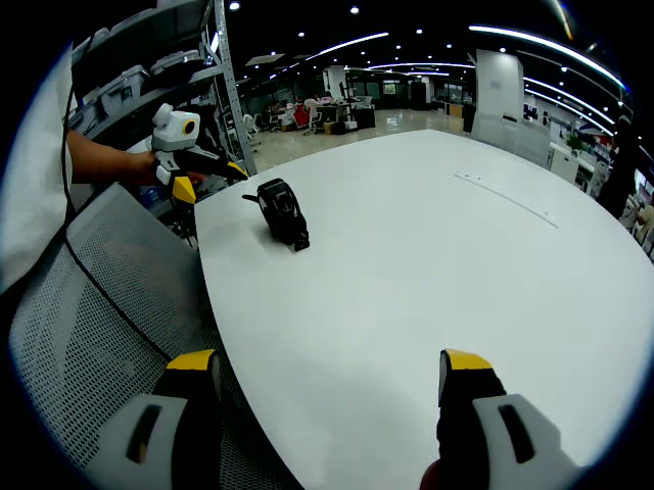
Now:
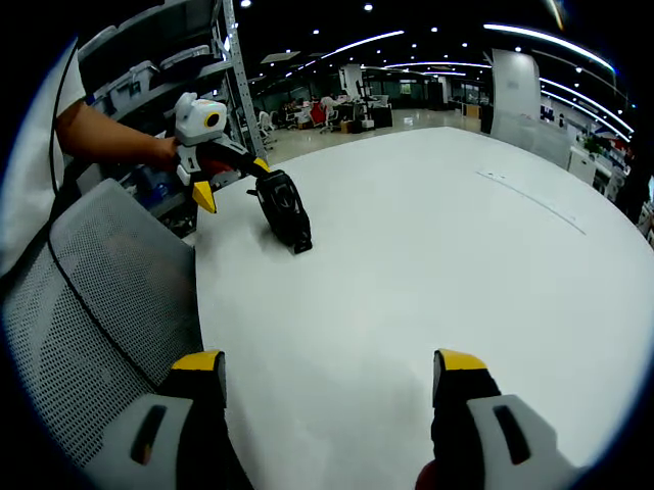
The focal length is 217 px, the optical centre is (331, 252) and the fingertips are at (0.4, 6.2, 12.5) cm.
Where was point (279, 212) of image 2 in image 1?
[280, 216]
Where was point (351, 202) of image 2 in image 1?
[342, 206]
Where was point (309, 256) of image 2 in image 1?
[307, 256]
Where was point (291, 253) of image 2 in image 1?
[291, 252]
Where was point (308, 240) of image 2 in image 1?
[306, 240]
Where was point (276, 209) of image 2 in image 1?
[277, 214]
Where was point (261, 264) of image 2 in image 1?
[261, 264]
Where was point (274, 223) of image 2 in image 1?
[273, 225]
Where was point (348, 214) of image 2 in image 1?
[340, 217]
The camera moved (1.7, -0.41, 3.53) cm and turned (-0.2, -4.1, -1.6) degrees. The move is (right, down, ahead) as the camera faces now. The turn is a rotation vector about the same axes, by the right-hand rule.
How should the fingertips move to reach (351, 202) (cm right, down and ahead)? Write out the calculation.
Same point in image 1: (342, 206)
Lens distortion: small
With the camera's turn undone = (342, 206) rotated by (0.2, 4.1, 1.6) degrees = (359, 205)
Parallax in x = 359 - 351 = 8 px, too small to triangulate
Depth by eye ≈ 33.9 cm
Right of the camera ≈ 3.2 cm
Down from the camera ≈ -8.0 cm
From the fingertips = (right, down, depth) - fingertips = (3.2, -8.0, 33.9) - (0.4, 6.2, 12.5) = (2.8, -14.2, 21.4) cm
Would closing now pinch that exact spot? no
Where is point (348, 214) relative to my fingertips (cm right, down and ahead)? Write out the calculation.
Same point in image 1: (340, 217)
Lens distortion: too large to triangulate
Depth by eye ≈ 31.2 cm
Right of the camera ≈ 2.6 cm
Down from the camera ≈ -5.5 cm
From the fingertips = (right, down, depth) - fingertips = (2.6, -5.5, 31.2) - (0.4, 6.2, 12.5) = (2.2, -11.7, 18.7) cm
Would closing now pinch that exact spot? no
